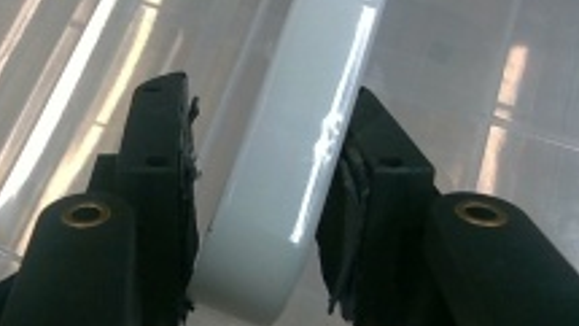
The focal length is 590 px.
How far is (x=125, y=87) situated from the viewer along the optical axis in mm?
315

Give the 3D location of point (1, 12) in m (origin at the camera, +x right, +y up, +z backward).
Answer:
(-0.172, 0.090, -0.324)

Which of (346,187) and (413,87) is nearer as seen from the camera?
(346,187)

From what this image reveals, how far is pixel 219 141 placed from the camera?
0.310 m

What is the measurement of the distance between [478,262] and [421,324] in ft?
0.056

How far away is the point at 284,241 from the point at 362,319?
17 millimetres

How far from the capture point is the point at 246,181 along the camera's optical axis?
89 mm

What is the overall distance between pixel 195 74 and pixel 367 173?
0.249 meters

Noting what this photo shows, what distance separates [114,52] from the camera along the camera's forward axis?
0.322 meters

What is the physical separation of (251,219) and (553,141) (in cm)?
27.8

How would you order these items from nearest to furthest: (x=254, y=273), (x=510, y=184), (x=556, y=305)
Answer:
1. (x=556, y=305)
2. (x=254, y=273)
3. (x=510, y=184)

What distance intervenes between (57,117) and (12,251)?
0.249 ft

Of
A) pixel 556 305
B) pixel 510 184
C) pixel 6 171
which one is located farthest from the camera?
pixel 510 184

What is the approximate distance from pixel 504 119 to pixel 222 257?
0.897 feet

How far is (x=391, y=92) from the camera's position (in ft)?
1.075

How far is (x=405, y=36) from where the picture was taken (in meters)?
0.340

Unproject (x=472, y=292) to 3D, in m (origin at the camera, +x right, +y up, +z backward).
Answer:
(0.019, -0.014, -0.067)

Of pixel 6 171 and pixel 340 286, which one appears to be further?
pixel 6 171

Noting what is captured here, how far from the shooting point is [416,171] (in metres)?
0.084

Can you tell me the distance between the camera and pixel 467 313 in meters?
0.068

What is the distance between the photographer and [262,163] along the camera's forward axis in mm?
90

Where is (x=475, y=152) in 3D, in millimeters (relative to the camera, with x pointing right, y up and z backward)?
(95, 6, -321)

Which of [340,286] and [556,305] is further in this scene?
[340,286]
